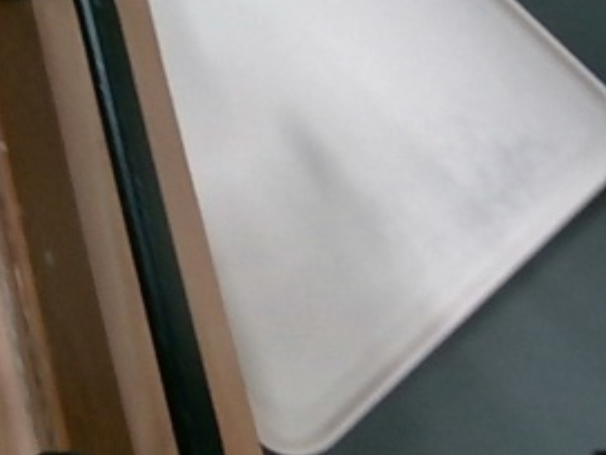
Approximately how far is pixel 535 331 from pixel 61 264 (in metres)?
0.286

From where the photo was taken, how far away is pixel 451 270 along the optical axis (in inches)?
18.10

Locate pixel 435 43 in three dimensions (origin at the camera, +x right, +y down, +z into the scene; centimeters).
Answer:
(7.3, -10.1, 46.4)

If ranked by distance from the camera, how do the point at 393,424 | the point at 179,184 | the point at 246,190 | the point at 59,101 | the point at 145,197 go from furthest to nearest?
the point at 246,190 → the point at 393,424 → the point at 179,184 → the point at 59,101 → the point at 145,197

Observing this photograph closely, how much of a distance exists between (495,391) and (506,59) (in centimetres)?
17.7

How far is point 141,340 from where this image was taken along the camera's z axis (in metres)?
0.252

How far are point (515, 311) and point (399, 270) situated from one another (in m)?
0.066

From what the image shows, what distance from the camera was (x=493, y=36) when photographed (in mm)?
452

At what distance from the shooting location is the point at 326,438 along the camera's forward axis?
18.82 inches

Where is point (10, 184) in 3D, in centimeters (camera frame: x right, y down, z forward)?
(-7.3, -1.1, 22.4)

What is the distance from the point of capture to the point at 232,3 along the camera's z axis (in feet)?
1.668

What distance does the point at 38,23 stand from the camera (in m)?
0.257

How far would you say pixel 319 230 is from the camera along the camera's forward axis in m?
0.487

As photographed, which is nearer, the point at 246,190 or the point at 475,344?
the point at 475,344

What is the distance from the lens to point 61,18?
0.268m

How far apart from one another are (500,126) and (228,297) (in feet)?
0.604

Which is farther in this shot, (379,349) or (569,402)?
(379,349)

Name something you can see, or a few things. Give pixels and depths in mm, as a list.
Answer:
- handle [152,253]: 228 mm
